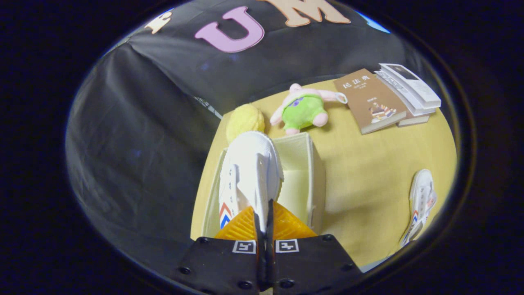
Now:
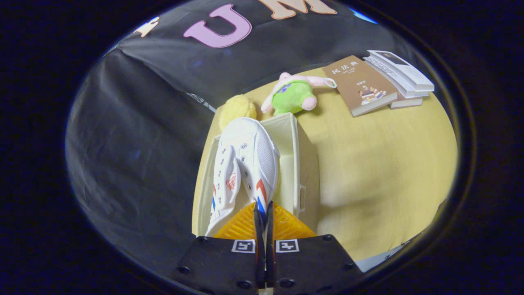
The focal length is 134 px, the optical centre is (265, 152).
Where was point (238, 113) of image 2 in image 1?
[246, 123]
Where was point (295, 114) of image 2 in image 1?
[306, 130]
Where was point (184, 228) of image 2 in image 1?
[184, 231]
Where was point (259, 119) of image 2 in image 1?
[268, 132]
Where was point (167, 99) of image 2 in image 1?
[174, 102]
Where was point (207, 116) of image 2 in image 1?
[212, 121]
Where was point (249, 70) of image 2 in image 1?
[259, 78]
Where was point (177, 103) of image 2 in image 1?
[184, 106]
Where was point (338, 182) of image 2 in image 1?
[343, 198]
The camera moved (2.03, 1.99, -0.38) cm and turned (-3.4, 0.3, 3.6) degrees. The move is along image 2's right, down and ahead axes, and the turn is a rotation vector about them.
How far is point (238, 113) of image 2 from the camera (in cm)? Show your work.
In image 1: (246, 123)
Lens distortion: too large to triangulate
Estimated depth ~ 43.8 cm
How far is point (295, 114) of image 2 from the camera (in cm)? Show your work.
In image 1: (306, 130)
Lens distortion: too large to triangulate
Estimated depth ~ 42.3 cm
